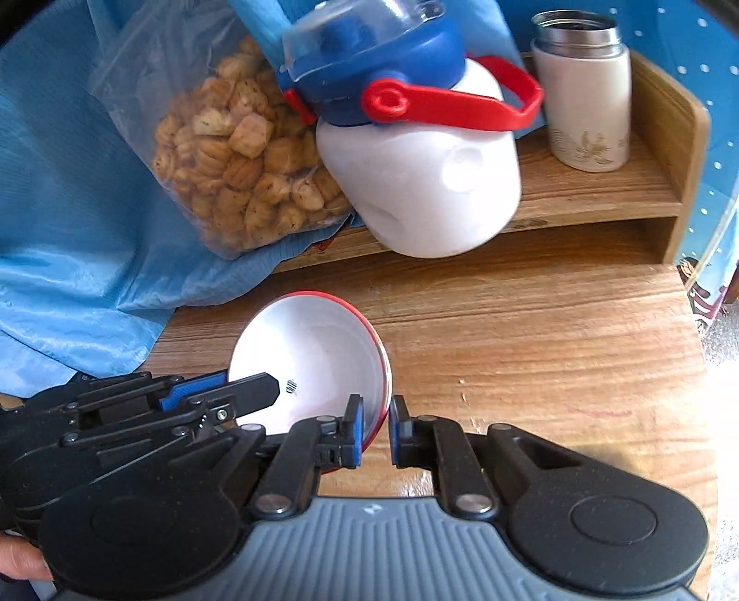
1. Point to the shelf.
(600, 194)
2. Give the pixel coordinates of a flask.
(581, 92)
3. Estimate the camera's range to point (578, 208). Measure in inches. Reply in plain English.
The depth is 7.3 inches.
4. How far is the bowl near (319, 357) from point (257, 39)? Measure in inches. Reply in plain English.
It's about 7.3 inches.
